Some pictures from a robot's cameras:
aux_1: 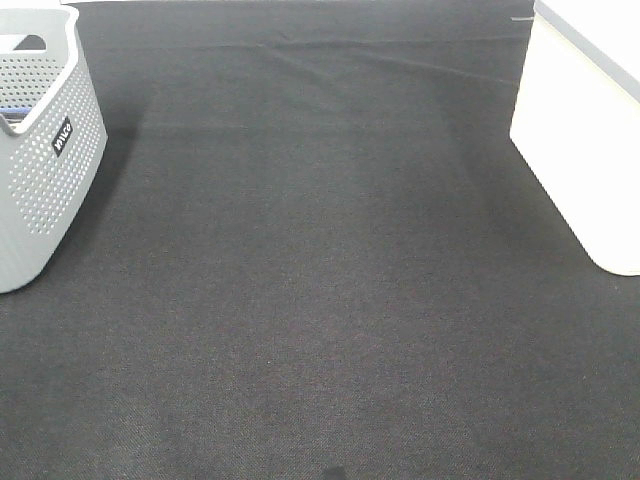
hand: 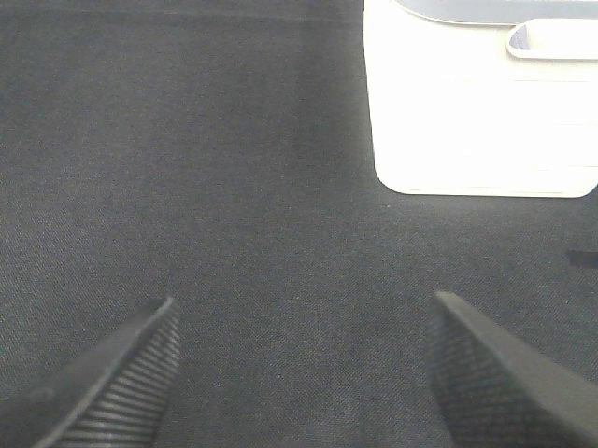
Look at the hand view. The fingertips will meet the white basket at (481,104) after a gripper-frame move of 148 mm to the right, 17 mm up and 268 mm forward.
